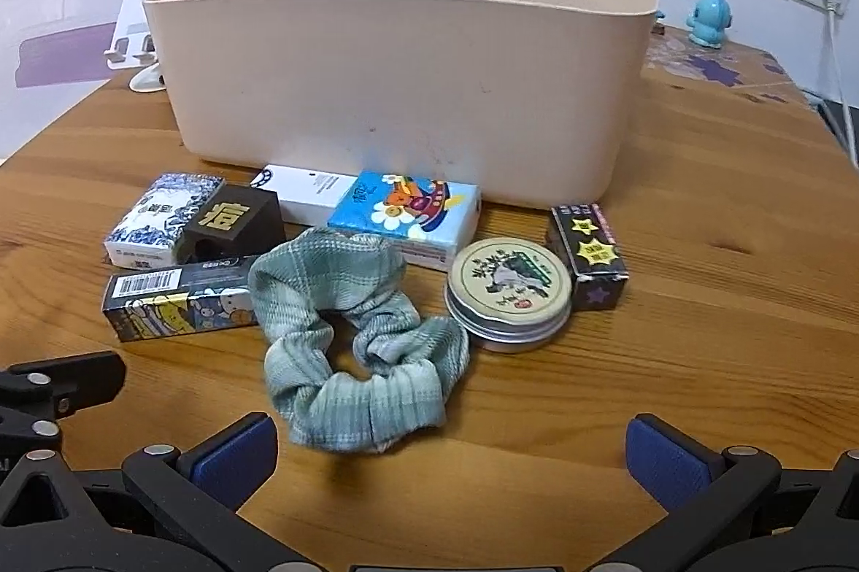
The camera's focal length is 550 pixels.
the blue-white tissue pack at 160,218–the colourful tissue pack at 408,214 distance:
13 centimeters.
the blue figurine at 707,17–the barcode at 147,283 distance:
62 centimeters.
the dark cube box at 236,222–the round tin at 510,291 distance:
13 centimeters.
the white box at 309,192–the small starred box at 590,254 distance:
15 centimeters.
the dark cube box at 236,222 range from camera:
24 centimeters.
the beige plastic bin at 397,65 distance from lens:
23 centimeters.
